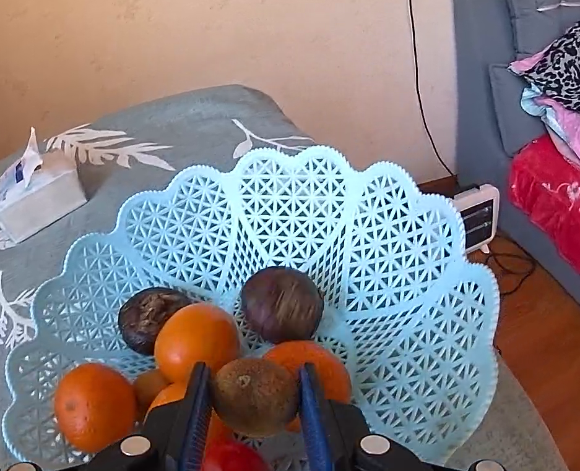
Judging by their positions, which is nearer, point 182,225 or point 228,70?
point 182,225

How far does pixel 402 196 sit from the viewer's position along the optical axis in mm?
175

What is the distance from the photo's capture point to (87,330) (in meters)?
0.184

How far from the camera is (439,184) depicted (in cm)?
153.8

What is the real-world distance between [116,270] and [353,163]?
1264mm

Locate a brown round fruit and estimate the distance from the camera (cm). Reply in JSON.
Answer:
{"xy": [254, 397], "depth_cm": 10.4}

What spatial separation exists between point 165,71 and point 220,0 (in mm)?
273

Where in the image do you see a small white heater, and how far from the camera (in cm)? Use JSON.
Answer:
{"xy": [478, 217], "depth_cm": 118.8}

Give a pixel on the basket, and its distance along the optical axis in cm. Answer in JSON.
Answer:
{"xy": [379, 258], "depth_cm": 18.6}

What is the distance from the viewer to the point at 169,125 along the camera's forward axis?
0.459 m

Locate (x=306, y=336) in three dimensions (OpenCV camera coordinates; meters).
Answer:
(0.008, 0.047, 0.175)

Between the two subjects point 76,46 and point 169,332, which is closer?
point 169,332

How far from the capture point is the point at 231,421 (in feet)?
0.346

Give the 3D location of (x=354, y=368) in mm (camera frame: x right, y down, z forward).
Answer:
(31, 60, 165)

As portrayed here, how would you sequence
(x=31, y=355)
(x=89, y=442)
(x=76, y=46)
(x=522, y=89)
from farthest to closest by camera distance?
(x=522, y=89)
(x=76, y=46)
(x=31, y=355)
(x=89, y=442)

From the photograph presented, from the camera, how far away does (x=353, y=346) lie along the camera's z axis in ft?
0.570

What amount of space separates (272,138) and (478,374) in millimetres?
330

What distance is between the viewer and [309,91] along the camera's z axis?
3.915 feet

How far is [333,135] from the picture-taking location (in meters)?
1.301

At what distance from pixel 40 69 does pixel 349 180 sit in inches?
44.07
